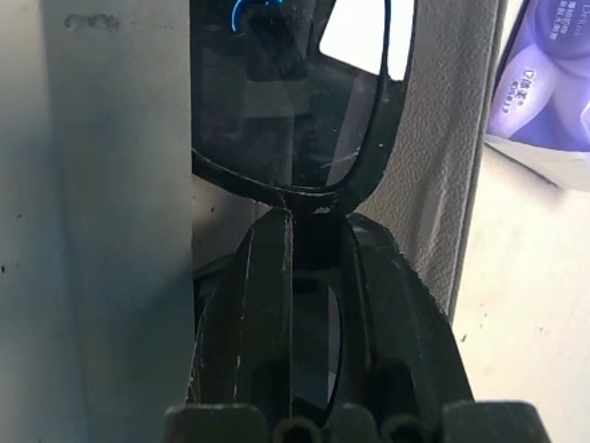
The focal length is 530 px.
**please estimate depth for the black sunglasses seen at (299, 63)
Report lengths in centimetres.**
10.9cm

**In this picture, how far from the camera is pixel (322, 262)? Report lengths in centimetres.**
12.3cm

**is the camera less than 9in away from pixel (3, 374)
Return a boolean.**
True

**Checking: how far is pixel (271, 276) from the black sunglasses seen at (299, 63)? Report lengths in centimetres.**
4.5cm

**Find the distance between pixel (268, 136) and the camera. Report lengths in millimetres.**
114mm

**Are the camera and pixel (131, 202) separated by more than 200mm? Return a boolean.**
False

